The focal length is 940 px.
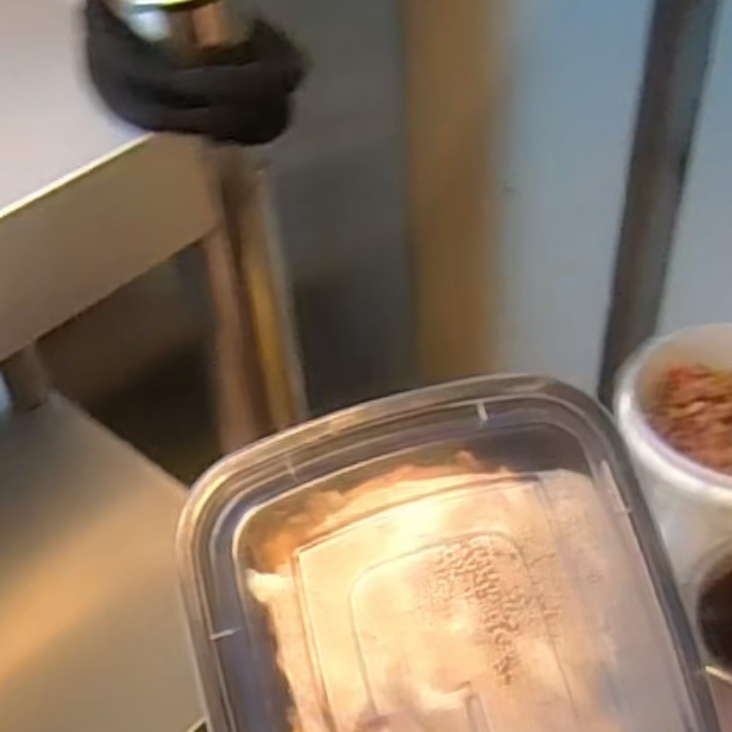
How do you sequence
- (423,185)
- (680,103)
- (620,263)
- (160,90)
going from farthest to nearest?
(423,185)
(620,263)
(680,103)
(160,90)

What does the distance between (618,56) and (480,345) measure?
362 millimetres

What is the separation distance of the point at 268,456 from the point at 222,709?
0.236 ft

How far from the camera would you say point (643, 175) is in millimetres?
817

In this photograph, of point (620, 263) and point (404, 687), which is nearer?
point (404, 687)

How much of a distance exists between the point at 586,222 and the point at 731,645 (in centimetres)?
38.7

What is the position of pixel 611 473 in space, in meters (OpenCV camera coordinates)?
(0.075, 0.033, 0.283)

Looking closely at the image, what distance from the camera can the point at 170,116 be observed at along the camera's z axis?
0.874 feet

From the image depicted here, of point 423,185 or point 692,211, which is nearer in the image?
point 692,211

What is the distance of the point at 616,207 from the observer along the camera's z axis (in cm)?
83.5

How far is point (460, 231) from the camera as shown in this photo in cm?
99.0

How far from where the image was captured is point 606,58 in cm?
76.5

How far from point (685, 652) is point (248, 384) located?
185 mm

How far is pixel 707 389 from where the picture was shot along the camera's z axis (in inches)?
31.96

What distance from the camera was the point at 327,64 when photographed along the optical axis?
2.824ft

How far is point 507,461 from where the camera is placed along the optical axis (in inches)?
11.05

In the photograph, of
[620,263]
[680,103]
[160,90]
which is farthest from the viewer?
[620,263]

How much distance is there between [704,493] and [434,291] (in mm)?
412

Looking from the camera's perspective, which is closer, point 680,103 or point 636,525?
point 636,525

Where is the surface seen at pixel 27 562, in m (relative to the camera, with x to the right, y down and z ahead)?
(-0.232, 0.135, 0.626)

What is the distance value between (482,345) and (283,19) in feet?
1.271

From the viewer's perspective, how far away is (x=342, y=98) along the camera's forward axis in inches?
34.37

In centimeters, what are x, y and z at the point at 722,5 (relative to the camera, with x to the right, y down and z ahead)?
(25.2, -24.9, 71.2)
